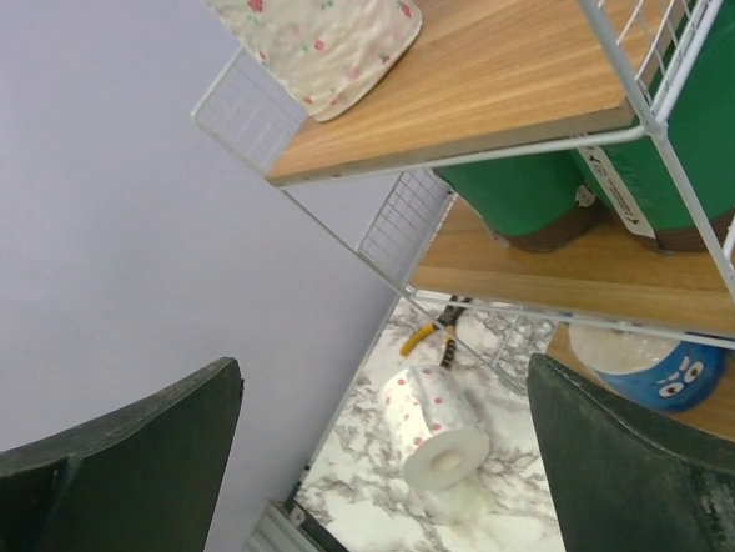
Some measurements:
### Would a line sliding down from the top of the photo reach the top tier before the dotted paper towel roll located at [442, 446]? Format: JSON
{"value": "yes"}

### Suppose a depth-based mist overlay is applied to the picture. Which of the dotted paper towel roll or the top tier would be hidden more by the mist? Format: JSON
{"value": "the dotted paper towel roll"}

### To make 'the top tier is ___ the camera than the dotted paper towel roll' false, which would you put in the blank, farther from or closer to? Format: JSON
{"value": "farther from"}

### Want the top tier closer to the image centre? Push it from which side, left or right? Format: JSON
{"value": "right"}

